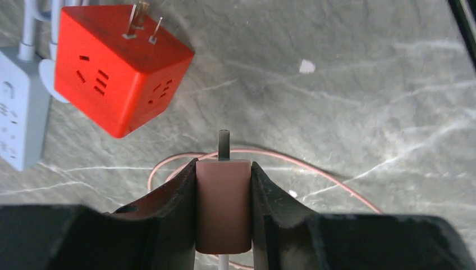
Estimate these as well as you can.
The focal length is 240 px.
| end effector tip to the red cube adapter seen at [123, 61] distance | 3 in |
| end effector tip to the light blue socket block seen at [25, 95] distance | 9 in |
